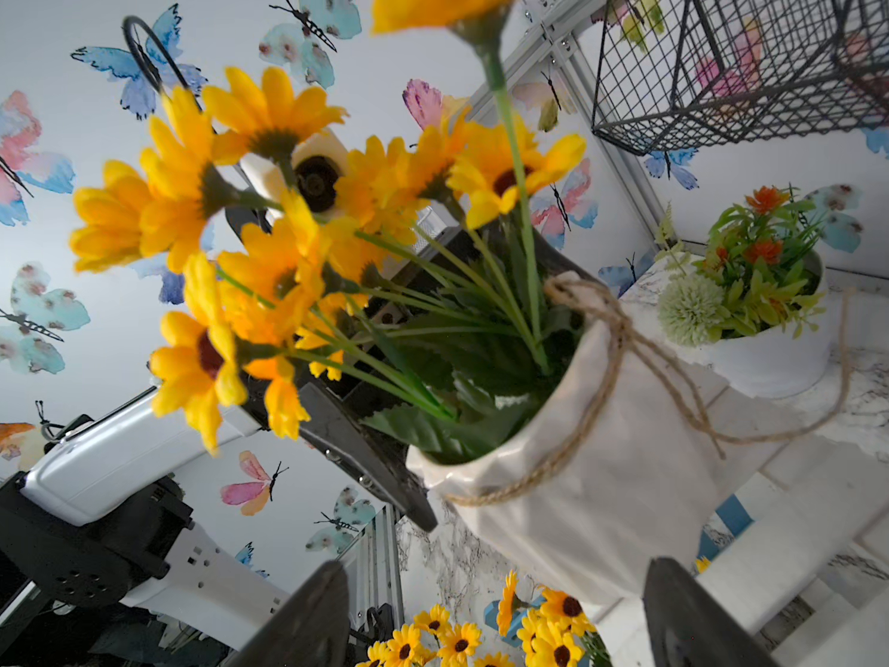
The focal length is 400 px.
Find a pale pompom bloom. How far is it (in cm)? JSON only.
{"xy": [692, 312], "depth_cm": 37.6}
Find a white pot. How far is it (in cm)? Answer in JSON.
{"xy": [772, 364], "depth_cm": 38.9}
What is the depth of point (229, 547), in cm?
75.0
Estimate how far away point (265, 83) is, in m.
0.104
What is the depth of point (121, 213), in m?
0.085
